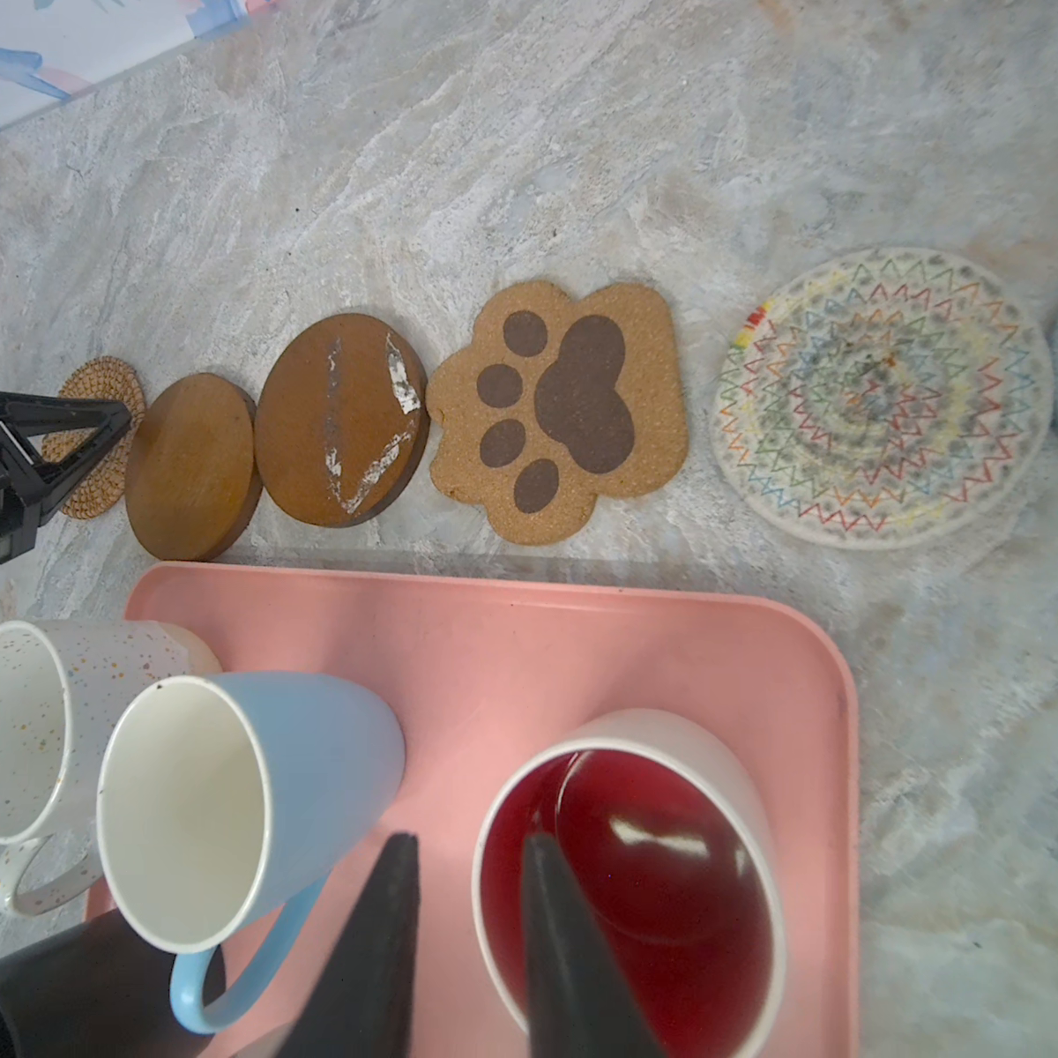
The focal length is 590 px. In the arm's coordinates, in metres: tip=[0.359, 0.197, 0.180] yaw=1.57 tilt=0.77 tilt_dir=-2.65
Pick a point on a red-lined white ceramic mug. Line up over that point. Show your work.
Red-lined white ceramic mug: at (638, 878)
Spot straight below the gripper: (646, 741)
Error right in the image ≈ -0.003 m
Error up in the image ≈ -0.046 m
Image right, in the arm's axes = (cos(yaw), sin(yaw)) = (cos(1.57), sin(1.57)) = (0.001, 1.000)
Image up, in the arm's axes = (-sin(yaw), cos(yaw)) = (-1.000, 0.001)
Move = error right × image right + error up × image up = -0.003 × (0.001, 1.000) + (-0.046) × (-1.000, 0.001) = (0.046, -0.003) m
Target = tip + move = (0.359, 0.197) + (0.046, -0.003) = (0.405, 0.194) m
Distance to move = √(0.046² + (-0.003)²) = 0.046 m
Lined up before the move (within 0.02 m)? 0.046 ≥ 0.02, so no
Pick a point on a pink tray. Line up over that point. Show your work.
Pink tray: at (492, 640)
Spot straight below the gripper: (646, 741)
Error right in the image ≈ -0.067 m
Error up in the image ≈ 0.038 m
Image right, in the arm's axes = (cos(yaw), sin(yaw)) = (cos(1.57), sin(1.57)) = (0.001, 1.000)
Image up, in the arm's axes = (-sin(yaw), cos(yaw)) = (-1.000, 0.001)
Move = error right × image right + error up × image up = -0.067 × (0.001, 1.000) + 0.038 × (-1.000, 0.001) = (-0.038, -0.067) m
Target = tip + move = (0.359, 0.197) + (-0.038, -0.067) = (0.321, 0.130) m
Distance to move = √((-0.038)² + (-0.067)²) = 0.077 m
Lined up before the move (within 0.02 m)? 0.077 ≥ 0.02, so no
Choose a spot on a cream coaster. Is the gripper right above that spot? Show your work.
Cream coaster: at (882, 394)
Spot straight below the gripper: (646, 741)
Error right in the image ≈ 0.093 m
Error up in the image ≈ 0.122 m
Image right, in the arm's axes = (cos(yaw), sin(yaw)) = (cos(1.57), sin(1.57)) = (0.001, 1.000)
Image up, in the arm's axes = (-sin(yaw), cos(yaw)) = (-1.000, 0.001)
Move = error right × image right + error up × image up = 0.093 × (0.001, 1.000) + 0.122 × (-1.000, 0.001) = (-0.122, 0.093) m
Target = tip + move = (0.359, 0.197) + (-0.122, 0.093) = (0.237, 0.290) m
Distance to move = √((-0.122)² + 0.093²) = 0.153 m
Lined up (within 0.02 m)? 0.153 ≥ 0.02, so no
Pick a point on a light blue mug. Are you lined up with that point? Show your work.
Light blue mug: at (309, 732)
Spot straight below the gripper: (646, 741)
Error right in the image ≈ -0.107 m
Error up in the image ≈ 0.006 m
Image right, in the arm's axes = (cos(yaw), sin(yaw)) = (cos(1.57), sin(1.57)) = (0.001, 1.000)
Image up, in the arm's axes = (-sin(yaw), cos(yaw)) = (-1.000, 0.001)
Move = error right × image right + error up × image up = -0.107 × (0.001, 1.000) + 0.006 × (-1.000, 0.001) = (-0.006, -0.107) m
Target = tip + move = (0.359, 0.197) + (-0.006, -0.107) = (0.353, 0.090) m
Distance to move = √((-0.006)² + (-0.107)²) = 0.107 m
Lined up (within 0.02 m)? 0.107 ≥ 0.02, so no
